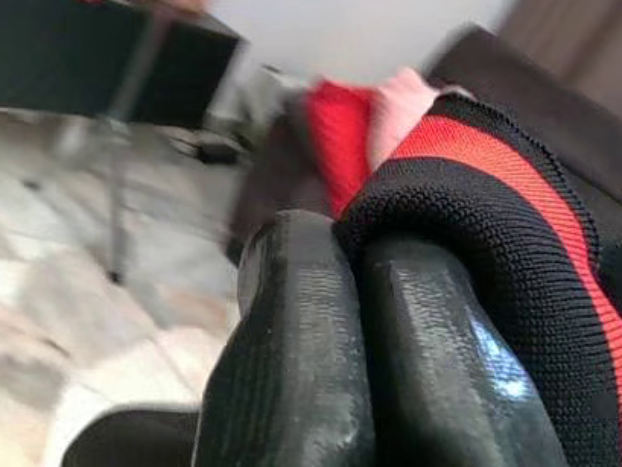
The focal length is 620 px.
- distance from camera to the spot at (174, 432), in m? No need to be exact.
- 0.11 m
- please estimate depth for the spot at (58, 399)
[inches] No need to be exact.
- 44 in
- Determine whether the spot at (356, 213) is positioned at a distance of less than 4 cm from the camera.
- No
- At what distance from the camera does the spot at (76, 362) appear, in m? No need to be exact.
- 1.20 m
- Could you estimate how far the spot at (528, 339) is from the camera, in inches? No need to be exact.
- 3 in
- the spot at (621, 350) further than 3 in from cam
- Yes
